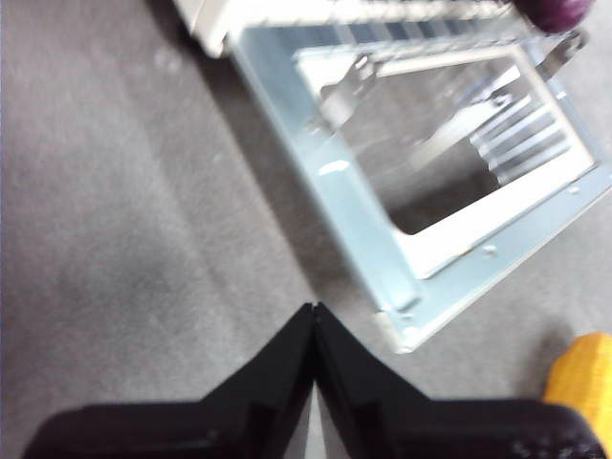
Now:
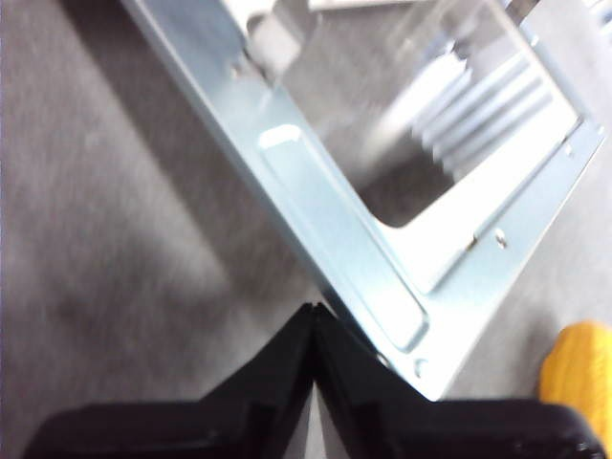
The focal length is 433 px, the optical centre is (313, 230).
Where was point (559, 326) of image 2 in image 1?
[575, 336]
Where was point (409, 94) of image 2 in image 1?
[448, 133]
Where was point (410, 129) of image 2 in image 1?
[446, 160]
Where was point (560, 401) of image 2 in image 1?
[559, 388]
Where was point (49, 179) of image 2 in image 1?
[192, 182]
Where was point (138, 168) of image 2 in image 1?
[243, 179]
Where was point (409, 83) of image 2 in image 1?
[449, 124]
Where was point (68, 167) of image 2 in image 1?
[203, 176]
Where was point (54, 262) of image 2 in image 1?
[193, 233]
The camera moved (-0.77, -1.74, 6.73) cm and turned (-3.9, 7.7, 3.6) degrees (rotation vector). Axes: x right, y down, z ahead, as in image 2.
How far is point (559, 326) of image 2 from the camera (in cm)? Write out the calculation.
Match in image 1: (575, 336)
Lens distortion: small
With the camera's turn undone = (575, 336) rotated by (3.9, -7.7, -3.6) degrees = (503, 286)
Shift in x = 503 - 559 = -56 px
Pixels from centre = 503 - 313 = 190 px
Depth = (focal length * move right - pixels from centre * move ahead) / shift = (433 * (-0.77) - 190 * 6.73) / (-56) = (-333.41 - 1278.7) / (-56) = -1612.11 / (-56) = 28.8 cm
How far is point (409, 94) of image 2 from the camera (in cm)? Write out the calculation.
Match in image 1: (448, 133)
Lens distortion: small
With the camera's turn undone = (448, 133) rotated by (3.9, -7.7, -3.6) degrees = (381, 99)
Shift in x = 381 - 409 = -28 px
Pixels from centre = 381 - 313 = 68 px
Depth = (focal length * move right - pixels from centre * move ahead) / shift = (433 * (-0.77) - 68 * 6.73) / (-28) = (-333.41 - 457.64) / (-28) = -791.05 / (-28) = 28.3 cm
